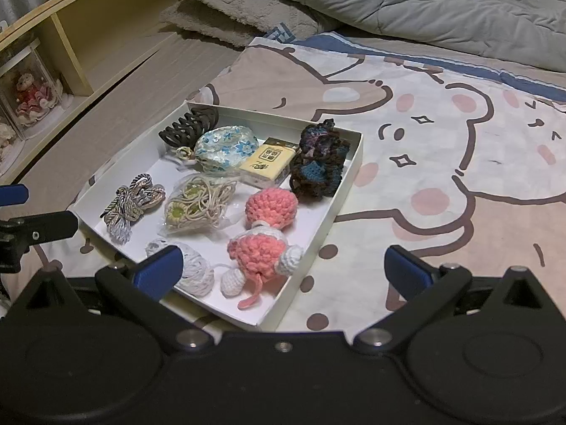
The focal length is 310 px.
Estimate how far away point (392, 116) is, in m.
0.472
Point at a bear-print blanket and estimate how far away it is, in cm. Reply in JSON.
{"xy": [485, 175], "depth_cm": 35.9}
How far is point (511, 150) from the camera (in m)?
0.380
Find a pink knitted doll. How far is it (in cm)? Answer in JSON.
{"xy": [264, 255], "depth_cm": 28.3}
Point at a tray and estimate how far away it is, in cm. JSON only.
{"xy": [147, 154], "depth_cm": 47.4}
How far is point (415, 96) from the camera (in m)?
0.492
